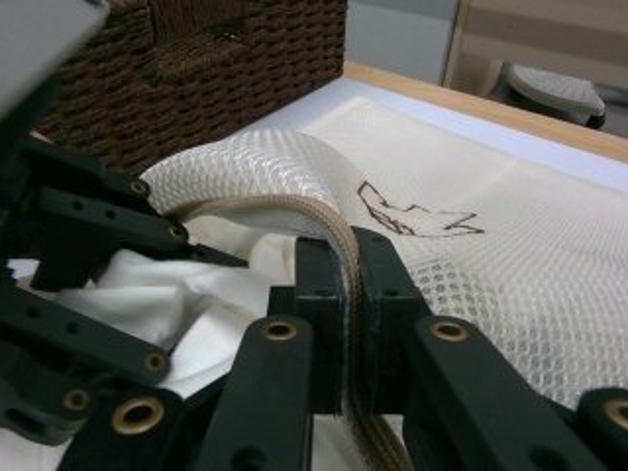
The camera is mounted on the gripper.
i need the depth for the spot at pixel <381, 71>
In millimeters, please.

484

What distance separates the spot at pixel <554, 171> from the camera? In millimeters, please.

318

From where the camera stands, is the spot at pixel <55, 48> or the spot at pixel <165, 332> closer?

spot at pixel <55, 48>

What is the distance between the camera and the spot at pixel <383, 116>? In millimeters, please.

385

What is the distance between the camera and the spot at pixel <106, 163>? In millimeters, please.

280

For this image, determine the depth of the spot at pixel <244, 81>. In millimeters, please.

347

